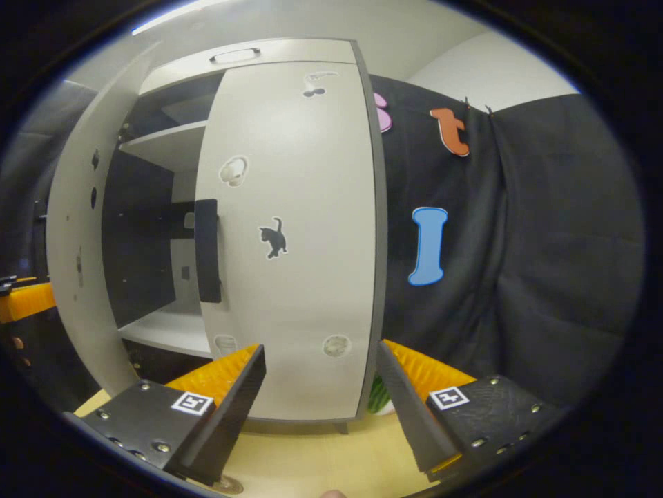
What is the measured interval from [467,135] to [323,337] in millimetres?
1007

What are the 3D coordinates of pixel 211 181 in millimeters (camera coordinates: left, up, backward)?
(162, 106, -258)

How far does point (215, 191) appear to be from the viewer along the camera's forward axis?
0.260 m

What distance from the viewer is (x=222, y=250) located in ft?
0.876

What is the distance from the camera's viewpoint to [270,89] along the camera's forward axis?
258mm

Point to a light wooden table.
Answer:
(315, 456)

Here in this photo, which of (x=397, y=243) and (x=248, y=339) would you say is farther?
(x=397, y=243)

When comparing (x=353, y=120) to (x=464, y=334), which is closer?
(x=353, y=120)

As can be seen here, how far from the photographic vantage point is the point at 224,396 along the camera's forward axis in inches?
2.84

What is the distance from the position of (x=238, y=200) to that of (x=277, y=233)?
0.074m

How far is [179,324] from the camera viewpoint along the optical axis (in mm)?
375

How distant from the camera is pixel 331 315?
29.1 cm

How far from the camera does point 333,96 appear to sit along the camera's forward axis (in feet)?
0.886

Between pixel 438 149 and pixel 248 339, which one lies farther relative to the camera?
pixel 438 149

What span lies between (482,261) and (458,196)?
12.00 inches

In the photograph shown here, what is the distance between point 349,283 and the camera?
29.0 cm

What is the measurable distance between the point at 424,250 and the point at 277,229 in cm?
59.0

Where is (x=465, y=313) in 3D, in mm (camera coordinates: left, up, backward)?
(-567, -298, -766)
